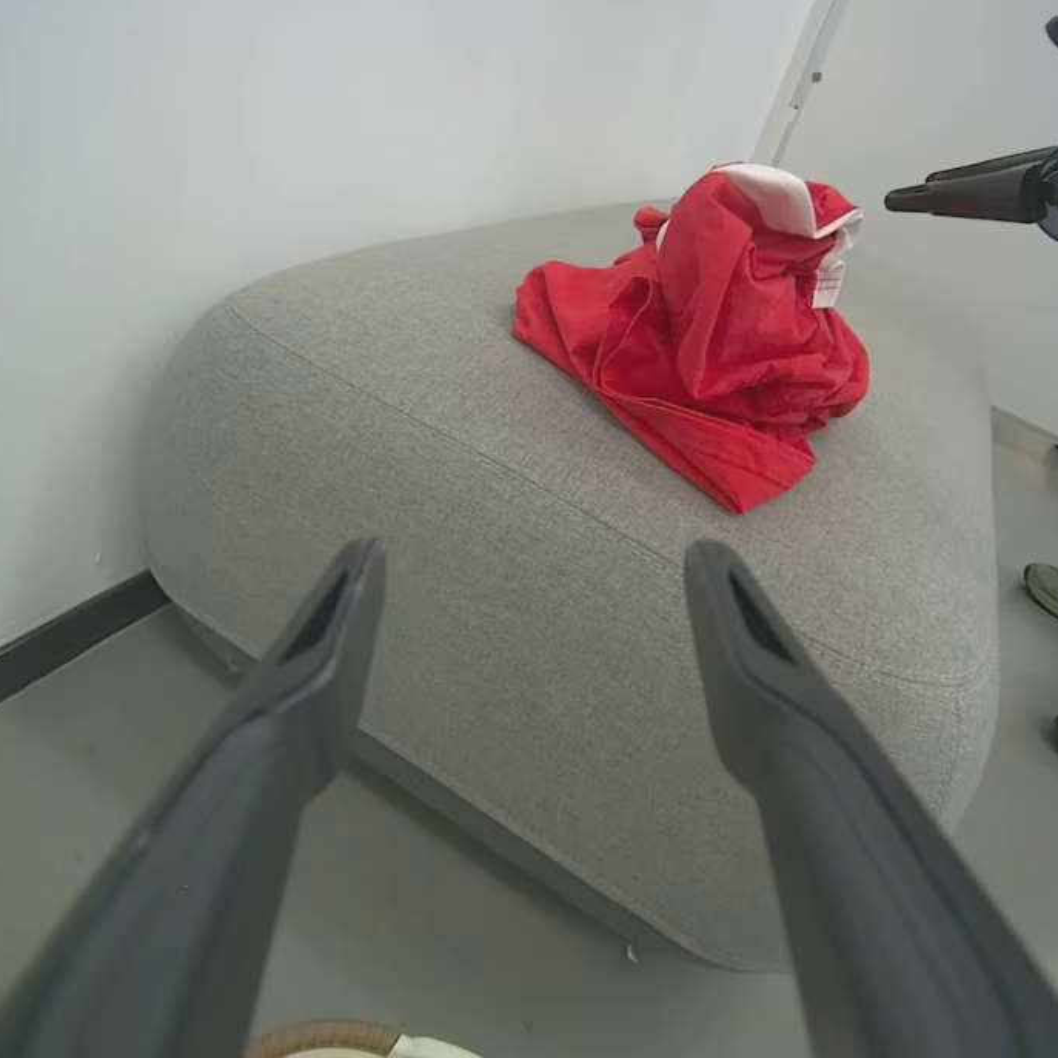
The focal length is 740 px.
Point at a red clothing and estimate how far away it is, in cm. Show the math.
Pixel: (699, 331)
Edges: (625, 424), (826, 186)
Apparent size = √((826 − 625)² + (424 − 186)²) = 312 px
Physical size ≈ 17.1 cm
Depth = focal length × physical size ÷ apparent size = 740 × 17.1 ÷ 312 = 40.6 cm
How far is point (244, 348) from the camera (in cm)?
45.6
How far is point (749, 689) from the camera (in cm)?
9.1
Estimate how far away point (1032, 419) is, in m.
2.06
